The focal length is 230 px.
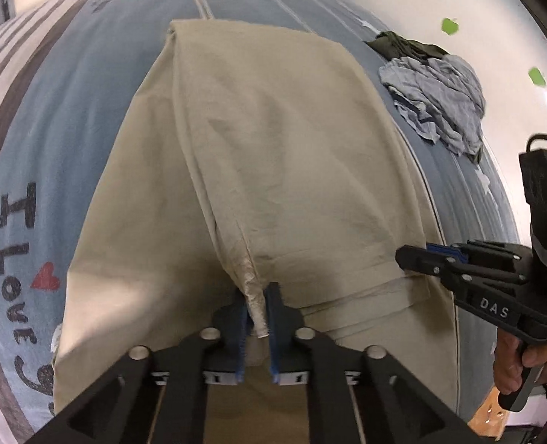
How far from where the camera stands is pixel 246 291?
0.12 meters

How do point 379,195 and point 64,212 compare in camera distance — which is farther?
point 379,195

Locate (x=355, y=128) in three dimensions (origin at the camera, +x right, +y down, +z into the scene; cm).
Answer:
(7.7, -8.7, 19.5)

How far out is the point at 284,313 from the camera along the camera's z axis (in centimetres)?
9.4

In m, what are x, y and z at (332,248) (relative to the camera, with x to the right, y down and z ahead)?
(0.038, 0.017, 0.147)

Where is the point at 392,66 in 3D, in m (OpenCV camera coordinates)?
(0.220, -0.279, 0.309)

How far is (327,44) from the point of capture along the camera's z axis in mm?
218

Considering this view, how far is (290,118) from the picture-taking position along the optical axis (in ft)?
0.55

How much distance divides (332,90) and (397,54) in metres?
0.32

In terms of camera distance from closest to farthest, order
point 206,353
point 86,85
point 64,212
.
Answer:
point 206,353 < point 64,212 < point 86,85

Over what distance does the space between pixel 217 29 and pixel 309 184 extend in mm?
204

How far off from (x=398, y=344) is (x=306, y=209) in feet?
0.44

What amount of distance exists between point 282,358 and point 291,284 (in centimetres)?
7.0

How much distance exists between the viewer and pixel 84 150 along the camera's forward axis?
113mm

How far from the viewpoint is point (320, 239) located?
147 millimetres

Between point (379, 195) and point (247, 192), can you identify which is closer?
point (247, 192)

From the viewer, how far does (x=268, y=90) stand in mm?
170

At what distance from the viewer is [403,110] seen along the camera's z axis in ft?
0.89

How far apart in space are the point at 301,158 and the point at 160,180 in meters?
0.10

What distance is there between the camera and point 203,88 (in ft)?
0.49

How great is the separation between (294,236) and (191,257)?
63 mm

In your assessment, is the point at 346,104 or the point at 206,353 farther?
the point at 346,104

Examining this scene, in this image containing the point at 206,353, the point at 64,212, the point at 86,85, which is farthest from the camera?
the point at 86,85
